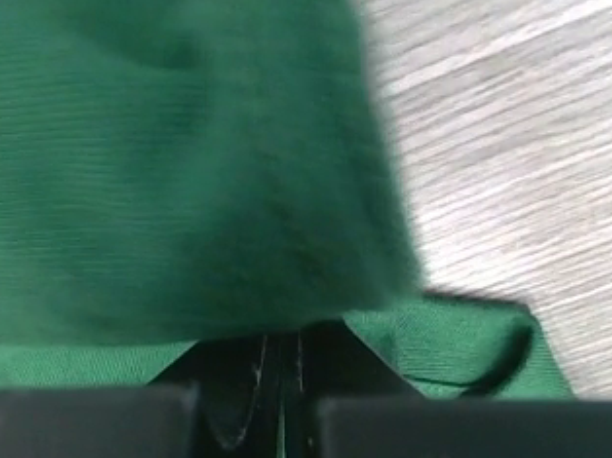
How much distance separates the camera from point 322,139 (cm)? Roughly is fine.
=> 13 cm
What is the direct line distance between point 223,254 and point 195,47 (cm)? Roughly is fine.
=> 3 cm
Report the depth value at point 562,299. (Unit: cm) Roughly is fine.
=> 16 cm
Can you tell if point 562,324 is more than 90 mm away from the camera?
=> Yes
